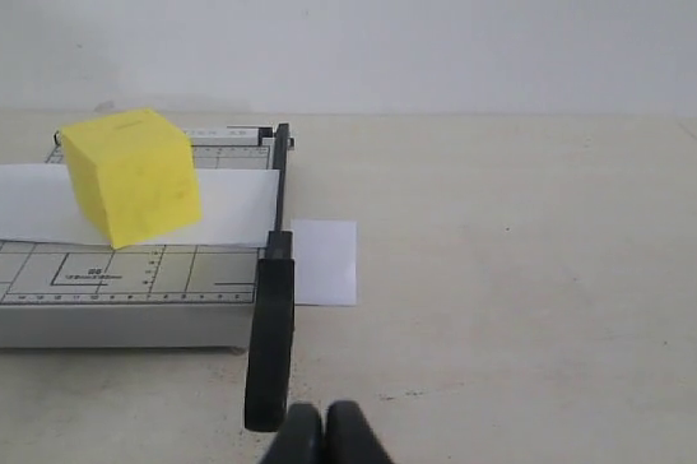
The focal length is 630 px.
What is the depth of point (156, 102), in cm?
67.0
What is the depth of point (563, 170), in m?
0.562
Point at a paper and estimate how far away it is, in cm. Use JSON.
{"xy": [324, 245], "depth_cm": 47.0}
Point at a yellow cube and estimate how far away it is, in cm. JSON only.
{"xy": [129, 159], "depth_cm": 37.1}
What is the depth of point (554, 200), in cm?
51.9
